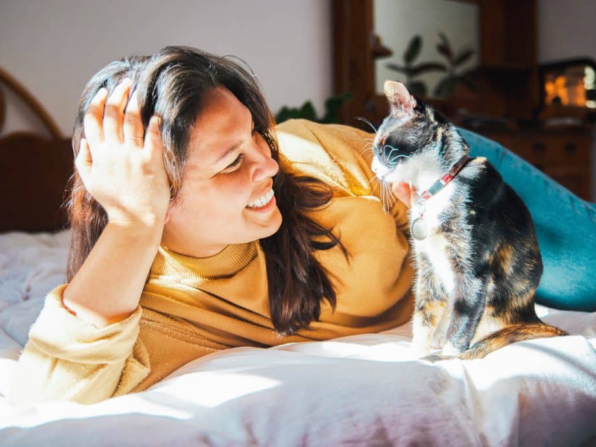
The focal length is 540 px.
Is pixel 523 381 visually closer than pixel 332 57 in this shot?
Yes

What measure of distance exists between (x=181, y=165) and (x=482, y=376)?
0.39 metres

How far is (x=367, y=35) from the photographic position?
9.27ft

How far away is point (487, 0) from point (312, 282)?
328 cm

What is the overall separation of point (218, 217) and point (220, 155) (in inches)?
3.2

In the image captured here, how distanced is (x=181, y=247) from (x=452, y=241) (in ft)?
1.27

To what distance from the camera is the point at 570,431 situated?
19.1 inches

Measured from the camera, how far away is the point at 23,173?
1.93 meters

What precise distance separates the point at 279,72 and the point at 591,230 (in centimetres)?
216

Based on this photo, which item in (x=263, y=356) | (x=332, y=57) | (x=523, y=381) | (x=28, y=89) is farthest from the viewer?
(x=332, y=57)

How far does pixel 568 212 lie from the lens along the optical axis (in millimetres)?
831

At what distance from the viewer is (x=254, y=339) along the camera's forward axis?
81cm

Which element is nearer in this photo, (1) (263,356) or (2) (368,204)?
(1) (263,356)

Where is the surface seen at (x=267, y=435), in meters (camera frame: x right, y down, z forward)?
(-0.03, 0.18, 0.47)

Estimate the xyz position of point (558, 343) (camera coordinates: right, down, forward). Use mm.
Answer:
(265, 123, 558)

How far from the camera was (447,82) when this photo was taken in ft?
10.4

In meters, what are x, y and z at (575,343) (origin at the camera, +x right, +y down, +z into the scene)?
(0.28, 0.12, 0.56)

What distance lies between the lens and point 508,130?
289 cm

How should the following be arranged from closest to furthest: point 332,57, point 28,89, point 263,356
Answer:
point 263,356 < point 28,89 < point 332,57

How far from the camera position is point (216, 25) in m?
2.60

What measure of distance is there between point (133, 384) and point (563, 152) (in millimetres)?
3160

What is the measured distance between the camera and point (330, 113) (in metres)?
2.28

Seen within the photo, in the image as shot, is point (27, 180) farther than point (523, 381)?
Yes
